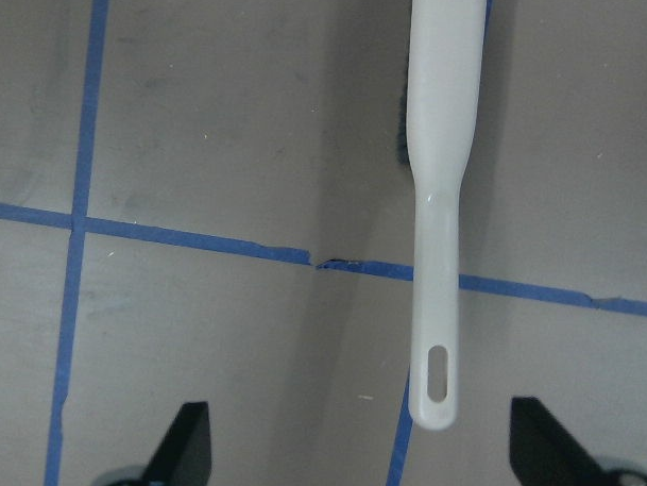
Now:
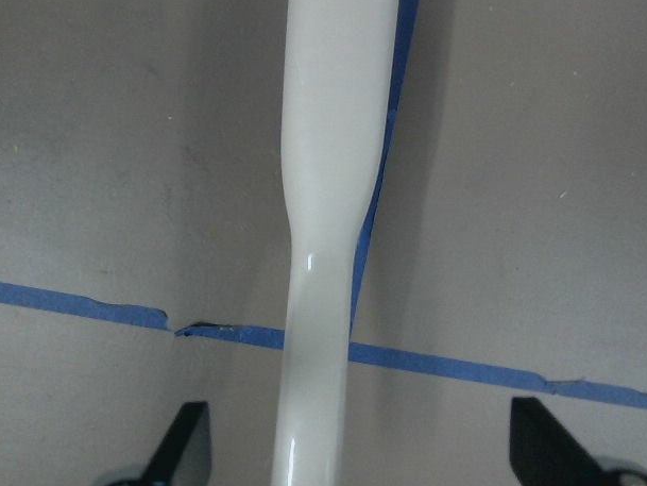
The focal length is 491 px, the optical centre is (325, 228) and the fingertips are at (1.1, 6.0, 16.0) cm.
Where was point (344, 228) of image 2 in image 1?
[454, 174]
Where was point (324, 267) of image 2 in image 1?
[442, 202]
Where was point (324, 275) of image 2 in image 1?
[442, 208]
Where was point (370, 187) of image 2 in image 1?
[469, 147]
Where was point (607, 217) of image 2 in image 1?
[633, 172]
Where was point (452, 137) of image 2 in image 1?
[515, 116]
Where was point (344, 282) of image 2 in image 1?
[455, 212]
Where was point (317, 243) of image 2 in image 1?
[435, 185]
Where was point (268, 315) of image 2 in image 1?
[383, 252]
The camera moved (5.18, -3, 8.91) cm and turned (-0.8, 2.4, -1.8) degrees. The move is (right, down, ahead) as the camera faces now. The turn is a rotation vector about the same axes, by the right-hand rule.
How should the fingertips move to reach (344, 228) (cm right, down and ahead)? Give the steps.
Match in image 1: (454, 174)
Lens distortion: small
Corrected for the turn = (454, 174) rotated by (0.8, -2.4, 1.8) degrees = (434, 171)
Disparity in x = 434 - 344 = 90 px
Pixels from centre = 434 - 325 = 109 px
Depth = (focal length × move right - pixels from centre × move ahead) / disparity = (491 × 5.18 - 109 × 8.91) / 90 = (2543.38 - 971.19) / 90 = 1572.19 / 90 = 17.5 cm
Right of the camera = (x - centre x) × depth / focal length = (344 - 325) × 17.5 / 491 = 0.7 cm
Down from the camera = (y - centre y) × depth / focal length = (228 - 228) × 17.5 / 491 = 0.0 cm
From the fingertips = (right, down, depth) - fingertips = (0.7, 0.0, 17.5) - (1.1, 6.0, 16.0) = (-0.4, -6.0, 1.5) cm
Would closing now pinch that exact spot? no
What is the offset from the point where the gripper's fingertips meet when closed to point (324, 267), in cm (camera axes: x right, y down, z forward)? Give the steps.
Match in image 1: (442, 202)
Lens distortion: small
Corrected for the turn = (442, 202) rotated by (0.8, -2.4, 1.8) degrees = (421, 199)
Disparity in x = 421 - 324 = 97 px
Pixels from centre = 421 - 325 = 96 px
Depth = (focal length × move right - pixels from centre × move ahead) / disparity = (491 × 5.18 - 96 × 8.91) / 97 = (2543.38 - 855.36) / 97 = 1688.02 / 97 = 17.4 cm
Right of the camera = (x - centre x) × depth / focal length = (324 - 325) × 17.4 / 491 = 0.0 cm
Down from the camera = (y - centre y) × depth / focal length = (267 - 228) × 17.4 / 491 = 1.4 cm
From the fingertips = (right, down, depth) - fingertips = (0.0, 1.4, 17.4) - (1.1, 6.0, 16.0) = (-1.1, -4.6, 1.4) cm
Would closing now pinch that exact spot? no
